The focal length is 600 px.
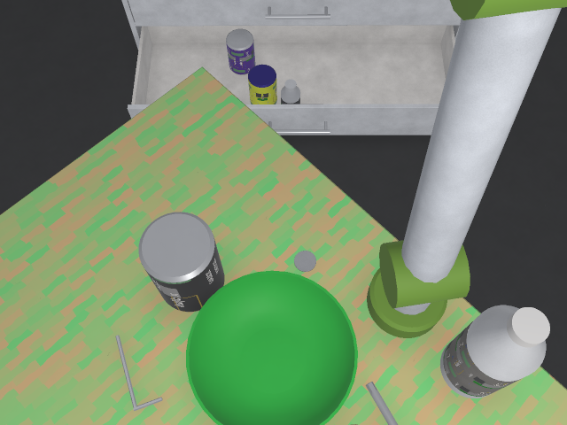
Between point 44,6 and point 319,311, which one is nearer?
point 319,311

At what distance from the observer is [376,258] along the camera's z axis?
2.267 feet

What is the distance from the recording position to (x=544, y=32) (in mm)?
316

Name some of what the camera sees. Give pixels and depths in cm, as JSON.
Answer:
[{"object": "bottle", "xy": [495, 351], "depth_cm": 50.7}, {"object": "coin", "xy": [305, 261], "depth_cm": 68.8}]

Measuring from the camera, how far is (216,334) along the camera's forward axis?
2.095 ft

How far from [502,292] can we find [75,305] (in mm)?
1072

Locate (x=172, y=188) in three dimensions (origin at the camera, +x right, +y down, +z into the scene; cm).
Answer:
(-13.5, -3.0, 73.1)

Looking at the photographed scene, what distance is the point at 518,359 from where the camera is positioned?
0.501 metres

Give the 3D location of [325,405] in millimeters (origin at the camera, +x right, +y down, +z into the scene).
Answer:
(42, 192, 600)

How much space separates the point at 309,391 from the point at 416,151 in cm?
108.3

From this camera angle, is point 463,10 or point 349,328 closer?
point 463,10

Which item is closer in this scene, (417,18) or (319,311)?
(319,311)

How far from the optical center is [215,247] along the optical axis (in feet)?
1.948

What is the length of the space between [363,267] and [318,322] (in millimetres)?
87

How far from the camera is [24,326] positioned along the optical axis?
66.0cm

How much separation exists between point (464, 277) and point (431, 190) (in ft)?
0.454

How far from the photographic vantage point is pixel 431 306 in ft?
2.068

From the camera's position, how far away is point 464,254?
0.548 meters
